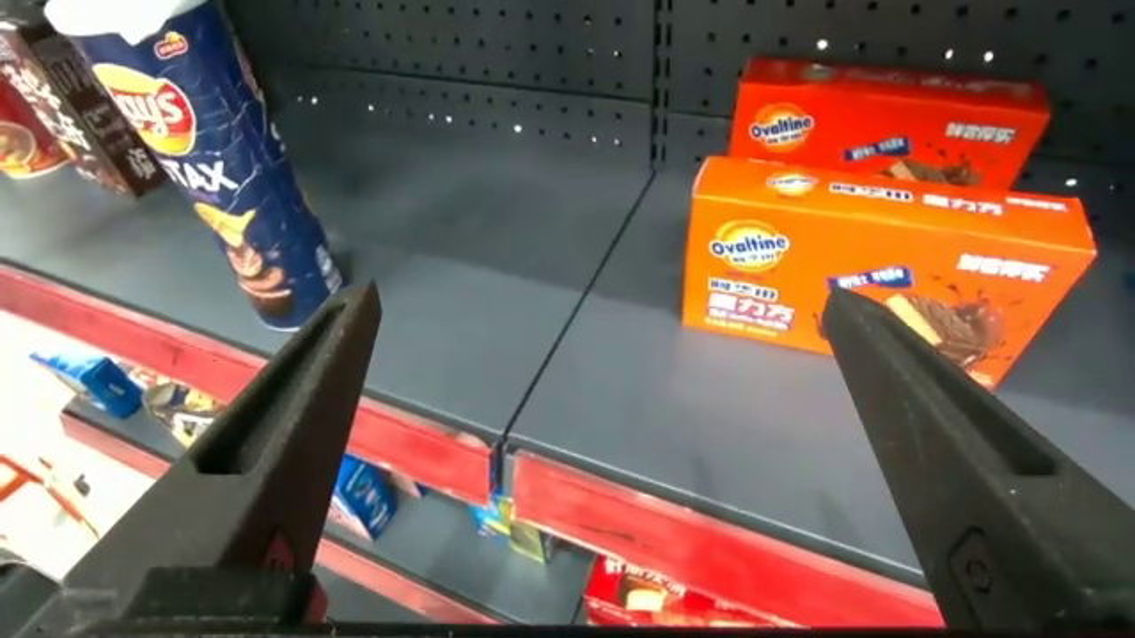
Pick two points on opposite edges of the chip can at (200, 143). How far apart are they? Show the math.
Actual size ≈ 6.4 cm
Edge pixels: (165, 169), (264, 99)
Size in pixels = √((264 - 165)² + (169 - 99)²) = 121 px
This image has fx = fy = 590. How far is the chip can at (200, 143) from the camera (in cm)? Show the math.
Distance from the camera = focal length × actual size / size in pixels = 590 × 6.4 / 121 = 31.2 cm
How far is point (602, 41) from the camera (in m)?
0.442
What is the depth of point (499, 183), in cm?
49.7
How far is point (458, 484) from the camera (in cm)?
34.1
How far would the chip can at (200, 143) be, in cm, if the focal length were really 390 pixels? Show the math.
Distance from the camera = focal length × actual size / size in pixels = 390 × 6.4 / 121 = 20.6 cm
